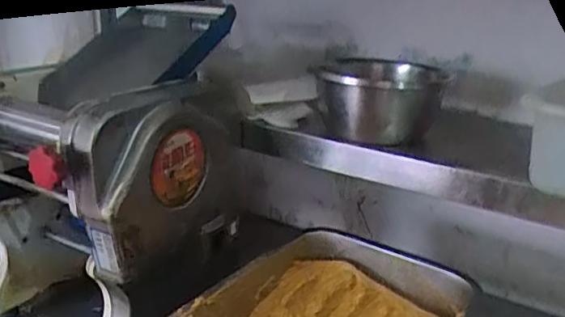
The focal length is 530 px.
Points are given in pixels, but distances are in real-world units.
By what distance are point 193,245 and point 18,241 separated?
25.8cm

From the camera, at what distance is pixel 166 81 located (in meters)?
0.669

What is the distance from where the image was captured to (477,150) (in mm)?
929

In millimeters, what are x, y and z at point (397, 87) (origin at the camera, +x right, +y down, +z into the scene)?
(149, -92, 692)

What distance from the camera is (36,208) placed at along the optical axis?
0.767 metres

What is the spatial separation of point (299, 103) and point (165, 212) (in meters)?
0.287

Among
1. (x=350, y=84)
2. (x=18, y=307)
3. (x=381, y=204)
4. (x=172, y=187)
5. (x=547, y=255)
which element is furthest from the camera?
(x=381, y=204)

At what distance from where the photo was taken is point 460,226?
98.3 centimetres

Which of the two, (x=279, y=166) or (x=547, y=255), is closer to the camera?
(x=547, y=255)

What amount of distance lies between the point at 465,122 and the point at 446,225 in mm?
209

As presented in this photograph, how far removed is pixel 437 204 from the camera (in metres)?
0.962

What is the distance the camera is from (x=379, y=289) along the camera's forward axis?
0.717 m

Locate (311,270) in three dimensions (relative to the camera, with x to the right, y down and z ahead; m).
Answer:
(0.040, 0.155, 0.736)

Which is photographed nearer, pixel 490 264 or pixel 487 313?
pixel 487 313

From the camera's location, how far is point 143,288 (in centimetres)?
61.3

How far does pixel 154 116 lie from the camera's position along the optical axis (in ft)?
1.981

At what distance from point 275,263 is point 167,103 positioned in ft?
0.833

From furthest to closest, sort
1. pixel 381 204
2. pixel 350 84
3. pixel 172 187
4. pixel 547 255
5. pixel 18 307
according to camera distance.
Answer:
1. pixel 381 204
2. pixel 547 255
3. pixel 18 307
4. pixel 350 84
5. pixel 172 187

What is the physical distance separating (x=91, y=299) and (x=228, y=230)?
0.247 meters

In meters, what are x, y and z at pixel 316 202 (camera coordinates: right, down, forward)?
(0.071, 0.091, 1.105)

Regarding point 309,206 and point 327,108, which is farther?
point 309,206

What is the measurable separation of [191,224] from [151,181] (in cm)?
14.8

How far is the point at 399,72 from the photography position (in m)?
0.767
